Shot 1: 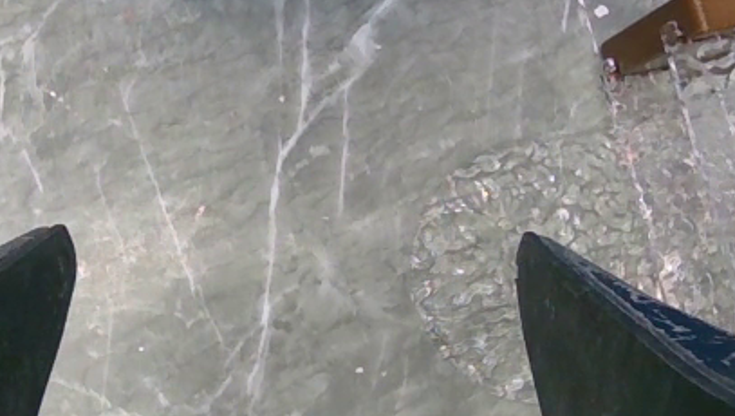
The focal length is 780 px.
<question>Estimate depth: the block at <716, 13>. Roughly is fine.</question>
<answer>about 308 millimeters</answer>
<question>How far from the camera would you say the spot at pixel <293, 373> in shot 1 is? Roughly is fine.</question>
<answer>about 344 millimeters</answer>
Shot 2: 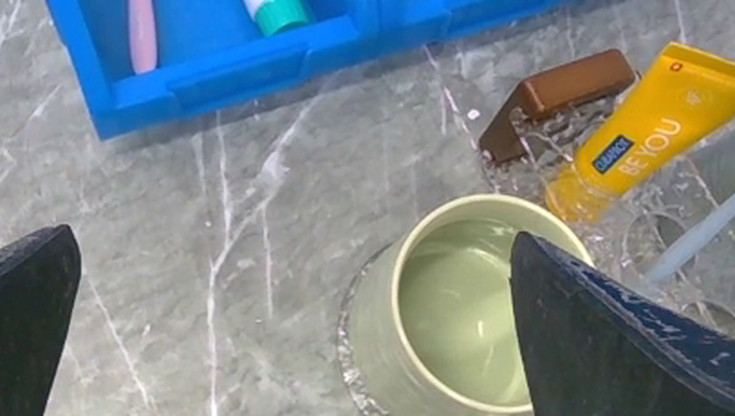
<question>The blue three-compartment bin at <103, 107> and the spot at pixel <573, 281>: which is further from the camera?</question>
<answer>the blue three-compartment bin at <103, 107></answer>
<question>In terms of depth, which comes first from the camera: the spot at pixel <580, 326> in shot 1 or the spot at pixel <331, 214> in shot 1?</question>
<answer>the spot at pixel <580, 326> in shot 1</answer>
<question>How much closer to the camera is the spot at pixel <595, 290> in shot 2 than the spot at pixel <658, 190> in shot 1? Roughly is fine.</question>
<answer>267 millimeters</answer>
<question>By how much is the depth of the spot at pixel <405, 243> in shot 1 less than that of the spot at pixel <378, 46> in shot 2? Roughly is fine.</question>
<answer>59 millimeters</answer>
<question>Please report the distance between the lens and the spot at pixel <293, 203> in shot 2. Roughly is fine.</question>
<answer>about 422 millimeters</answer>
